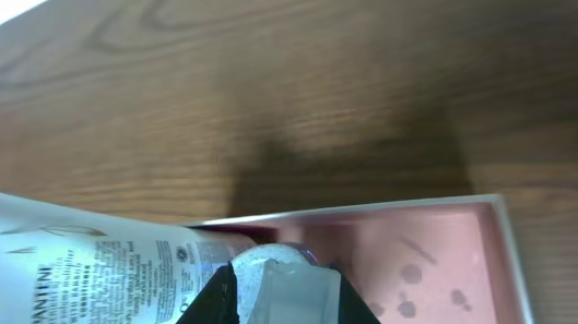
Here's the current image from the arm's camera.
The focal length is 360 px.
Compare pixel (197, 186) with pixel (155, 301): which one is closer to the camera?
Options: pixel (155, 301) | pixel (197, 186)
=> pixel (155, 301)
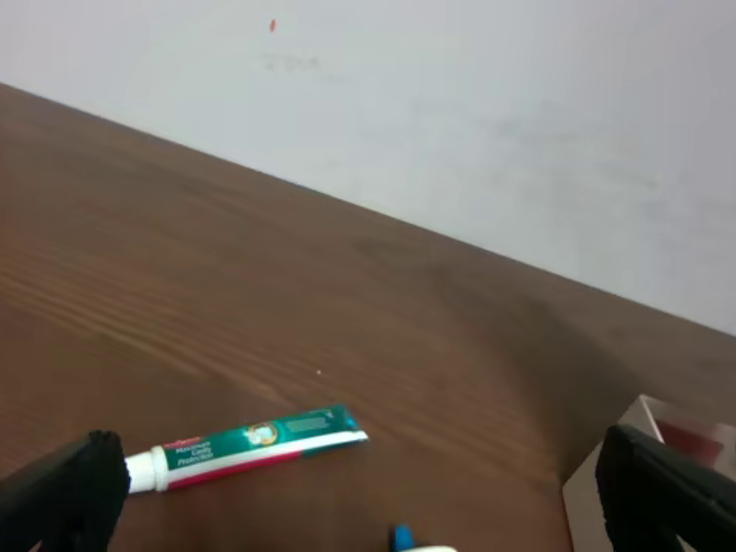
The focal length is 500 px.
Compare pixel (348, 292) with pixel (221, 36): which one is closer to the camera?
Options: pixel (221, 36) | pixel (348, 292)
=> pixel (348, 292)
